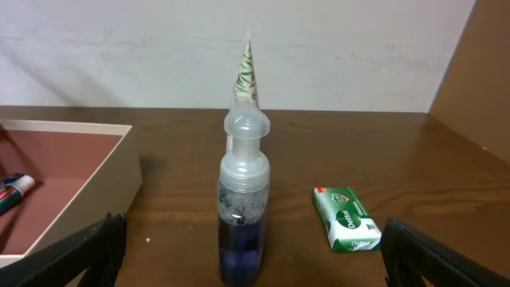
In the photo, the green soap pack located at (353, 232) is found to the right of the gripper.
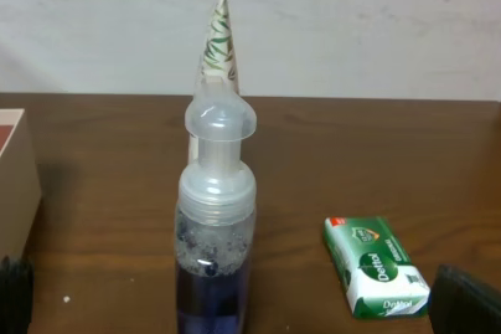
In the photo, the green soap pack located at (386, 287) is found to the right of the gripper.
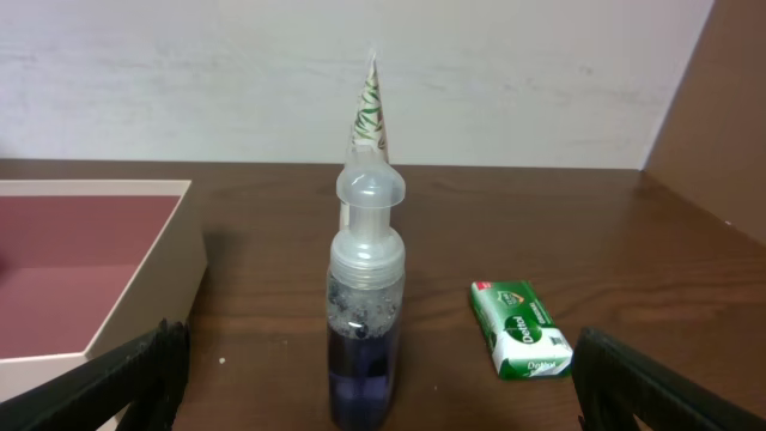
In the photo, the green soap pack located at (530, 348) is found to the right of the gripper.
